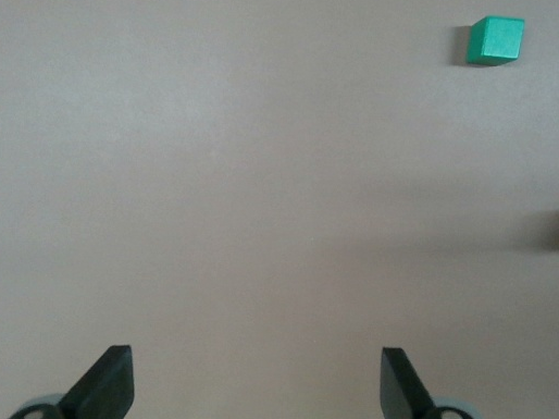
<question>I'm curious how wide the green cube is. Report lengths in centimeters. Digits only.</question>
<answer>6.3</answer>
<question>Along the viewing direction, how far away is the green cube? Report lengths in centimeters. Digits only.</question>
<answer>53.5</answer>
